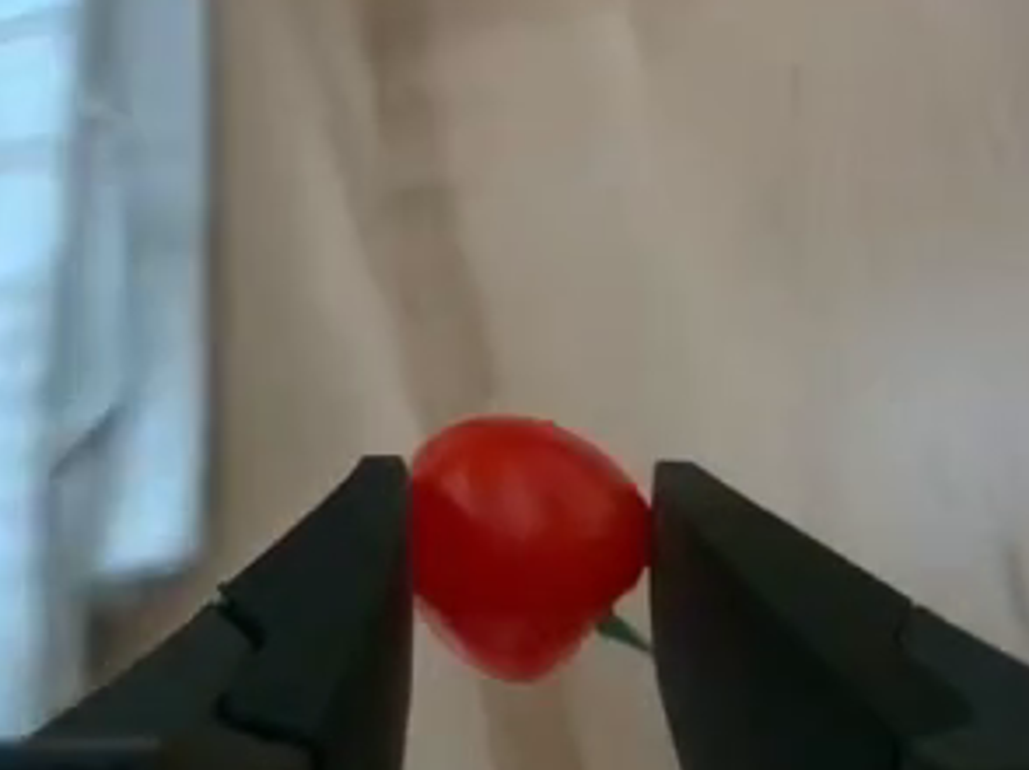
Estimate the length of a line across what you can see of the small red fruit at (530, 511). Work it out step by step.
True size: about 2.4 cm
Endpoints: (530, 418), (530, 680)
Apparent size = 680 - 418 = 262 px
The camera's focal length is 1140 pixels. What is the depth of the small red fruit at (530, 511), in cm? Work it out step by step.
Distance = focal length * true size / apparent size = 1140 * 2.4 / 262 = 10.4 cm
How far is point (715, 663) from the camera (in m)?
0.083
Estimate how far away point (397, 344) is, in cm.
17.9
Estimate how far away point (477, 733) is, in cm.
16.4
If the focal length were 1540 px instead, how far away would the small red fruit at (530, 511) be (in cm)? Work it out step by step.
Distance = focal length * true size / apparent size = 1540 * 2.4 / 262 = 14.1 cm
